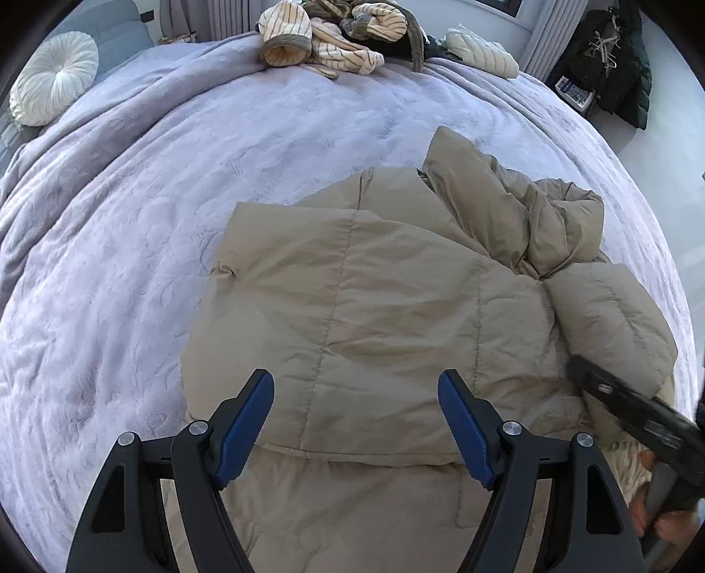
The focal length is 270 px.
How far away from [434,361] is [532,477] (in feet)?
0.354

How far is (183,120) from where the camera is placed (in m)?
0.311

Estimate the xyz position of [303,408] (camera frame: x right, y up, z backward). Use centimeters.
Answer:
(-2.8, -6.1, -14.3)

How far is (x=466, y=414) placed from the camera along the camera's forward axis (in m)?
0.080

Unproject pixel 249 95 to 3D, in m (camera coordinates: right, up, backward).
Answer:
(-0.186, 0.363, -0.355)

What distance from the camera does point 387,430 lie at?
0.144 metres

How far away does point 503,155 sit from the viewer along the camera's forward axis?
33.3 cm

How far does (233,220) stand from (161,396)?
0.147 meters

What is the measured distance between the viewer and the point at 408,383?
0.156 meters

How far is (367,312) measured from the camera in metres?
0.169

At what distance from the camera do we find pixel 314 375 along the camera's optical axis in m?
0.152

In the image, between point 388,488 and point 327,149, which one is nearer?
point 388,488

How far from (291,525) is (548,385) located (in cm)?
19.3

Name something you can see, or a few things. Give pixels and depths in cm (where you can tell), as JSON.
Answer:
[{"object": "beige puffer jacket", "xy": [374, 308], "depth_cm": 17.0}, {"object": "dark coat", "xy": [622, 65]}, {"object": "lavender bed cover", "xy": [132, 264], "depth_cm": 20.8}, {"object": "round white cushion", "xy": [53, 83]}]

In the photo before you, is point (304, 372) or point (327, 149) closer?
point (304, 372)

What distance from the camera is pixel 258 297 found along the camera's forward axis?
167 millimetres

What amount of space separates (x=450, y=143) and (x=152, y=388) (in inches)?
12.65

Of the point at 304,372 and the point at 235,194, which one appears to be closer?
the point at 304,372
